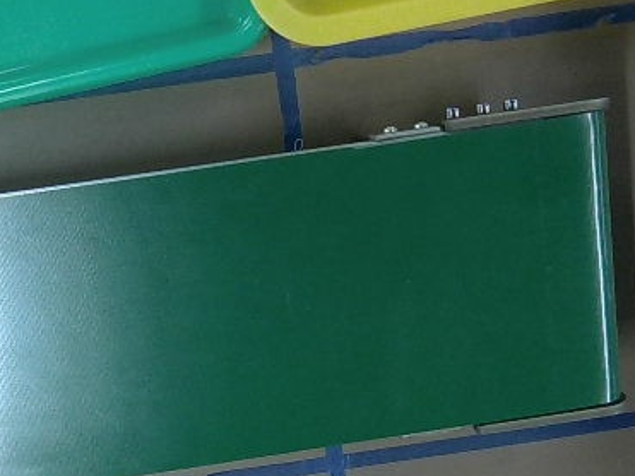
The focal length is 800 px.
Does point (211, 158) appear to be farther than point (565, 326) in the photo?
Yes

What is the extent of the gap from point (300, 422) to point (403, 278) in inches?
3.52

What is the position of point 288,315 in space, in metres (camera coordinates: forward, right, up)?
(0.388, -0.014, -0.038)

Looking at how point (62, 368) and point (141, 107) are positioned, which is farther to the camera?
point (141, 107)

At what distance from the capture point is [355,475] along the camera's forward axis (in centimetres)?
47.9

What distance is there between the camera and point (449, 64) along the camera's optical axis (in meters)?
0.440

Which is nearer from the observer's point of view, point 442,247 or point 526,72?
point 442,247

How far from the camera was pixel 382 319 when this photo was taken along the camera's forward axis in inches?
15.37

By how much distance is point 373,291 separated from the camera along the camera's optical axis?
0.388m

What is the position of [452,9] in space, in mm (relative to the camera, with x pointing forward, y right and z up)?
(406, 67, 114)

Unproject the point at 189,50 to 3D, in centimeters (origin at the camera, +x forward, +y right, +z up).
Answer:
(40.6, -6.4, 9.3)

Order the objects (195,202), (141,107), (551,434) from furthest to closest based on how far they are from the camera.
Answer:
(551,434)
(141,107)
(195,202)

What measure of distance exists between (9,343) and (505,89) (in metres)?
0.292

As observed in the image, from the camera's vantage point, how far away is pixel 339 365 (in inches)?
15.49

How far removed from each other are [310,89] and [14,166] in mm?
167

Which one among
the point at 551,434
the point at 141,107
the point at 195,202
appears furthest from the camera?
the point at 551,434

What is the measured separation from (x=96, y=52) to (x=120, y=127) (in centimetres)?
4.1

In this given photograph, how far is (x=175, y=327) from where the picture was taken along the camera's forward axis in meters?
0.387

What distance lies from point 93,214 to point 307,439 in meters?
0.153

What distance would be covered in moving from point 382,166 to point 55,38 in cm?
18.8

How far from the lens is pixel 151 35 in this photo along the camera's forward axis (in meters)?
0.427

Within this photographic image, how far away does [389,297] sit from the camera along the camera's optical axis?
0.389 meters

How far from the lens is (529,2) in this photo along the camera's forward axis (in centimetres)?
40.8
